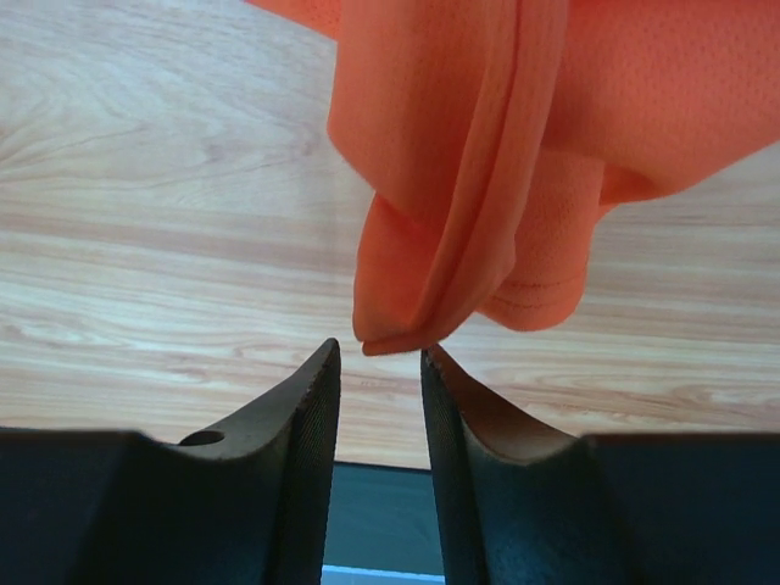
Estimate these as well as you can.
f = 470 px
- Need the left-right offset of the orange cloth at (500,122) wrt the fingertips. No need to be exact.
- It's 0.02m right.
